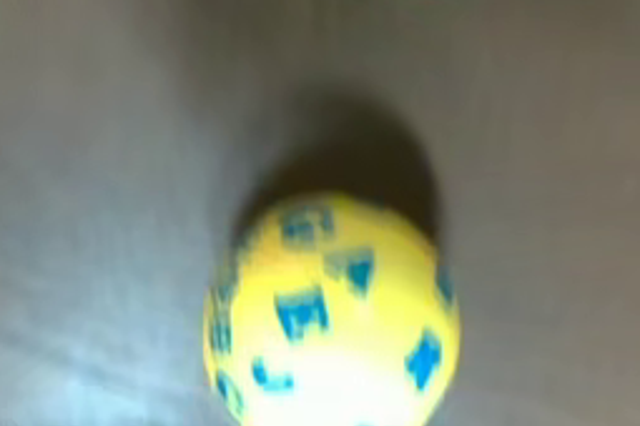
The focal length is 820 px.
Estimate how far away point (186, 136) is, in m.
0.242
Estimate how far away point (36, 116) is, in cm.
23.9
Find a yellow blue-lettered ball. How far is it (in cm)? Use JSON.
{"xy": [330, 311], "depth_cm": 18.3}
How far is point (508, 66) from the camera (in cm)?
24.8
